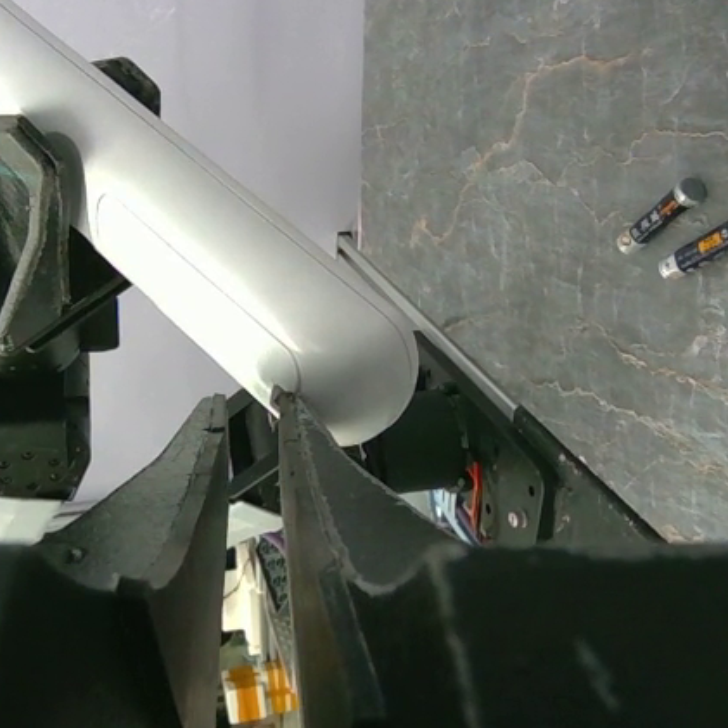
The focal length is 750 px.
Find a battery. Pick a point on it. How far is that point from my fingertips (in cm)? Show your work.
Where the fingertips would meet: at (253, 412), depth: about 14.9 cm
Battery: at (689, 192), depth: about 26.6 cm
Ahead = object depth - fingertip depth = 26.6 - 14.9 = 11.7 cm
Right of the fingertips: about 15.5 cm
Down from the fingertips: about -6.4 cm
Distance = sqrt(ahead^2 + right^2 + down^2) = sqrt(11.7^2 + 15.5^2 + (-6.4)^2) = 20.4 cm
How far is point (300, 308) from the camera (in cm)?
14.2
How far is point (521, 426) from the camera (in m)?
0.409
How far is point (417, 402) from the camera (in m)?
0.457
